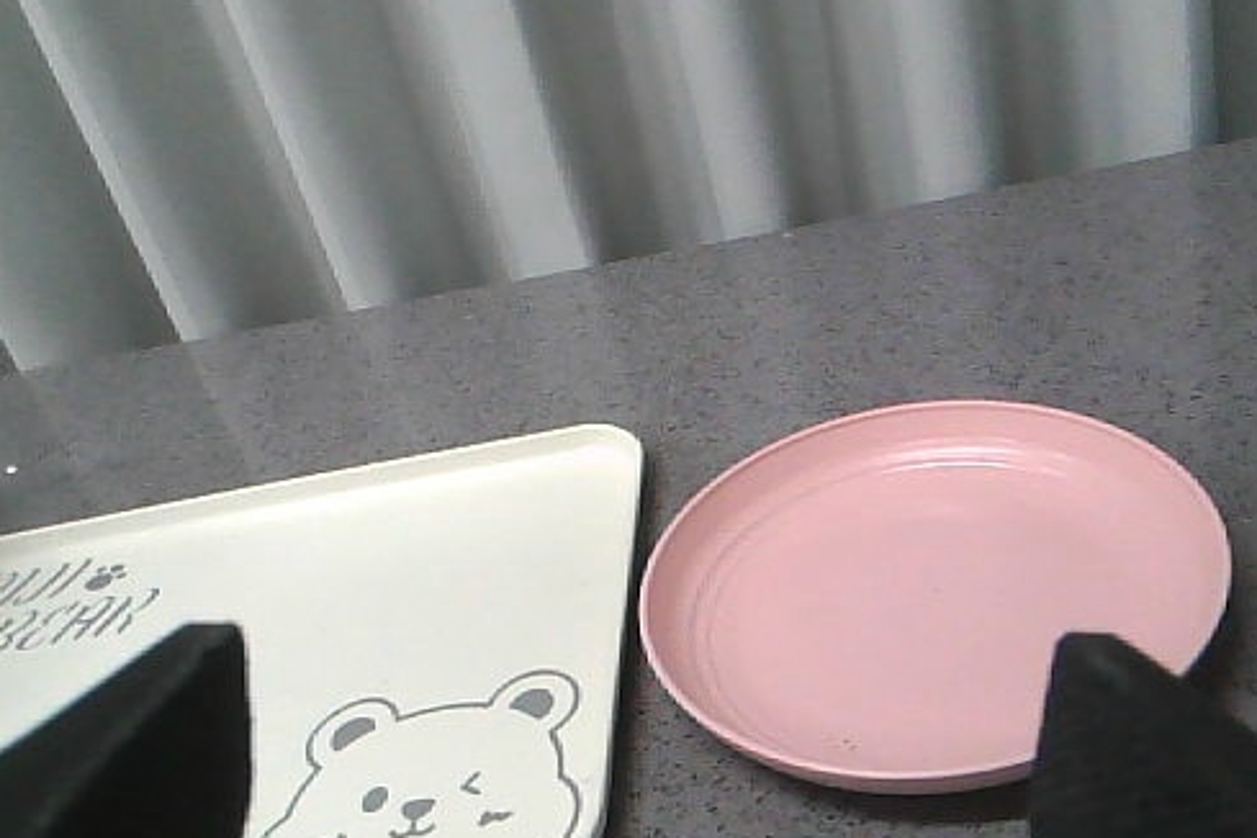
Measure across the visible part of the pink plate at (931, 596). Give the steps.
Actual span ≈ 18.9 cm
Edge pixels: (641, 596), (1224, 596)
Span in the image = 1224 - 641 = 583 px
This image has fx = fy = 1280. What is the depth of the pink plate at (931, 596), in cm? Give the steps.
Distance from the camera = focal length × actual span / span in the image = 1280 × 18.9 / 583 = 41.5 cm
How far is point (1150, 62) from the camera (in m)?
0.726
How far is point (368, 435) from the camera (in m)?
0.675
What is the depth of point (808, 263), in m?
0.730
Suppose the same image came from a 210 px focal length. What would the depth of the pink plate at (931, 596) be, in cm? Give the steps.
Distance from the camera = focal length × actual span / span in the image = 210 × 18.9 / 583 = 6.8 cm
